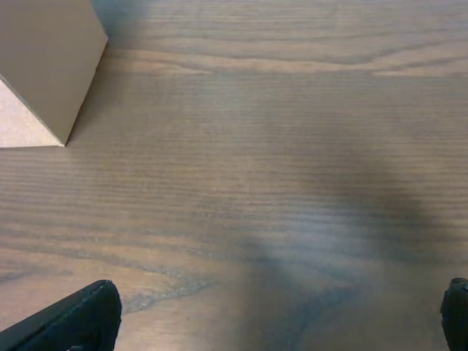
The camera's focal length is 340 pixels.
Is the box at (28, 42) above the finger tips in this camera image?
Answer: yes
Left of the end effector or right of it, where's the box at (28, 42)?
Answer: left
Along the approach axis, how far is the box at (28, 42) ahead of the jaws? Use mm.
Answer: 158
